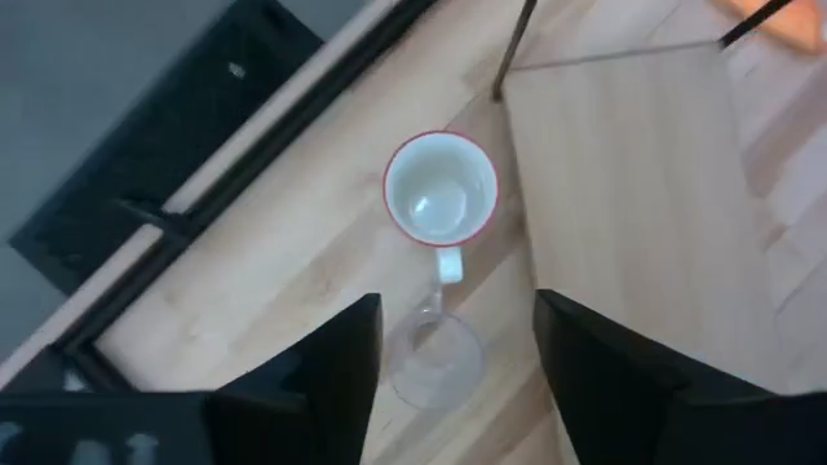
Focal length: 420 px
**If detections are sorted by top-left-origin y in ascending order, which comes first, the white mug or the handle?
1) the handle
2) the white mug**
2

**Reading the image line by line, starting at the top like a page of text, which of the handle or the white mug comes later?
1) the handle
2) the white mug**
1

